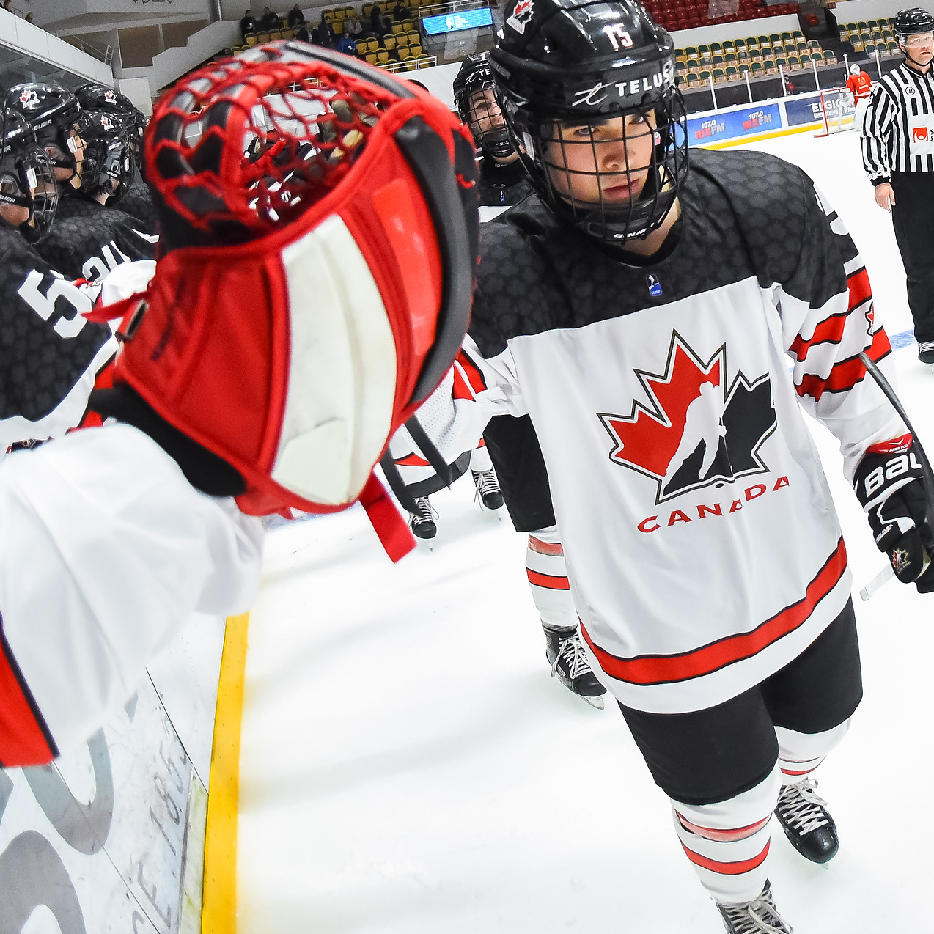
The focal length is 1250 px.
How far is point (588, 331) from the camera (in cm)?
155.1
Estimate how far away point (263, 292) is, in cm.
76.9
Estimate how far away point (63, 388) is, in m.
1.58
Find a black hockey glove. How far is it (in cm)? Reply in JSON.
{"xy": [907, 515], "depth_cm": 155.4}
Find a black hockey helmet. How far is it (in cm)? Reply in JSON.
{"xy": [592, 89], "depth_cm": 146.1}
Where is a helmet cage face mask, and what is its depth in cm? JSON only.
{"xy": [607, 165], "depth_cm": 149.5}
